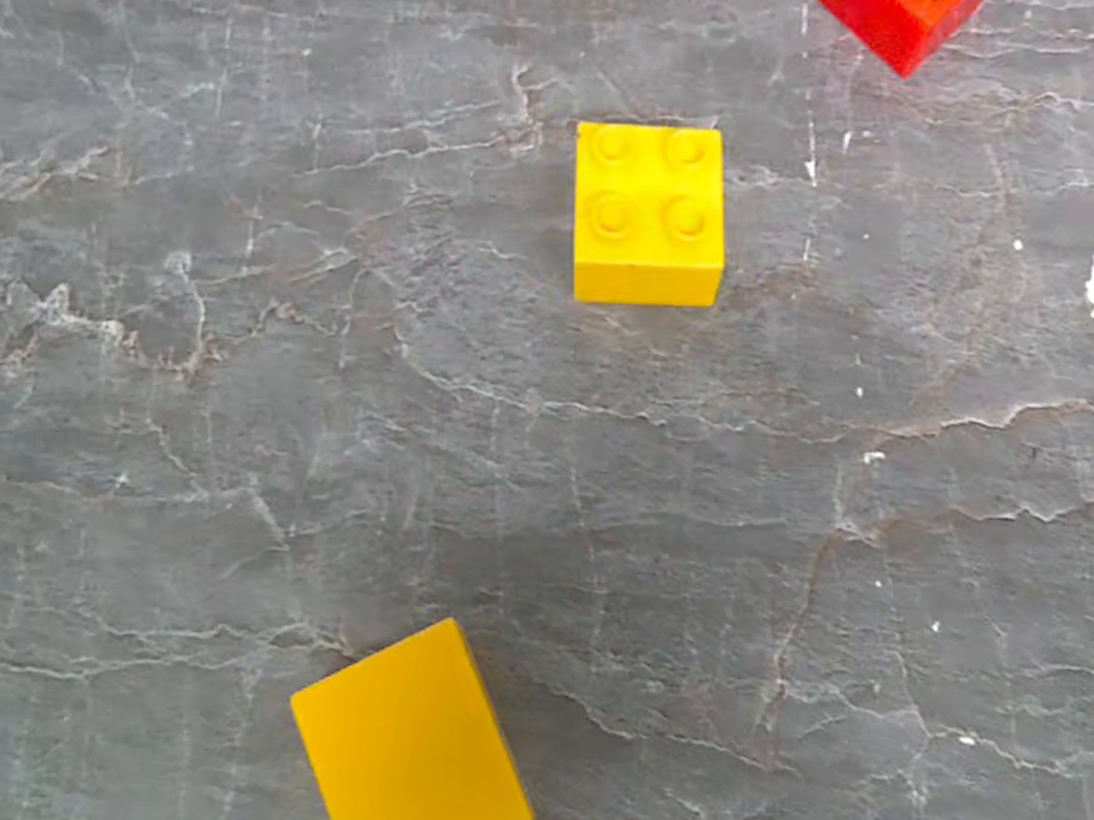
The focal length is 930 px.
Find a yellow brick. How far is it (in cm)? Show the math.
Location: (642, 173)
Edges: (576, 213), (723, 216)
Apparent size = √((723 - 576)² + (216 - 213)²) = 147 px
True size ≈ 3.1 cm
Depth = focal length × true size / apparent size = 930 × 3.1 / 147 = 19.6 cm
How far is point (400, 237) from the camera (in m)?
0.211
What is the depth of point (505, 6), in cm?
23.1
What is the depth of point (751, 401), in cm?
20.9
